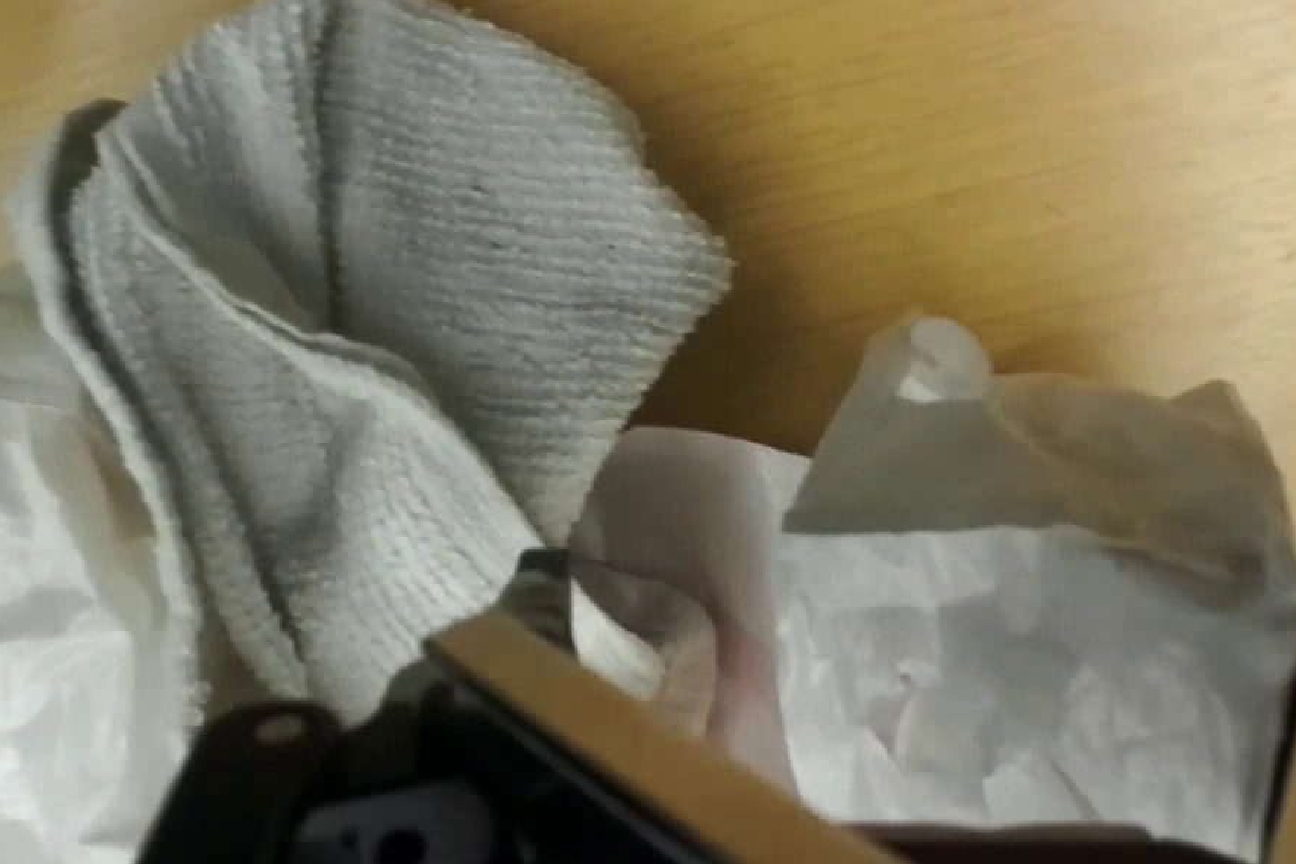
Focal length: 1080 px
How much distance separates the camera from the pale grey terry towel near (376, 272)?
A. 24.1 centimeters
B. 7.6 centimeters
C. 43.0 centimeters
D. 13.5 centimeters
A.
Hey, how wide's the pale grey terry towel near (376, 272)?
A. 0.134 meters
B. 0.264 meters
A.
